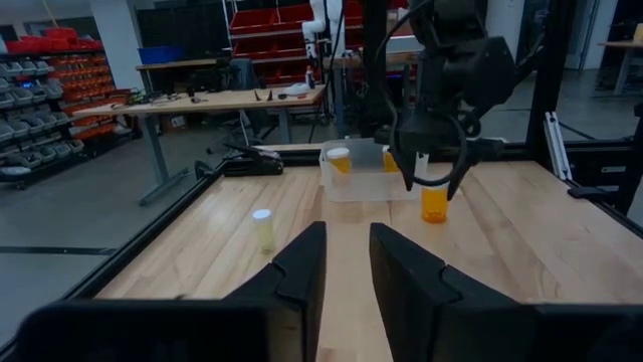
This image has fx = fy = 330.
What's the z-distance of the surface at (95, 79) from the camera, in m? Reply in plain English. 4.1 m from the camera.
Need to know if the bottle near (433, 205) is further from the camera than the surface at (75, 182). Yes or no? no
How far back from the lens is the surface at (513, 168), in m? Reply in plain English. Looks like 0.7 m.
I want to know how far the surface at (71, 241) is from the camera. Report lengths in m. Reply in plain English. Its depth is about 2.2 m.
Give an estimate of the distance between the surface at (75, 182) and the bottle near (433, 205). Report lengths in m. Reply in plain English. That's roughly 3.8 m.
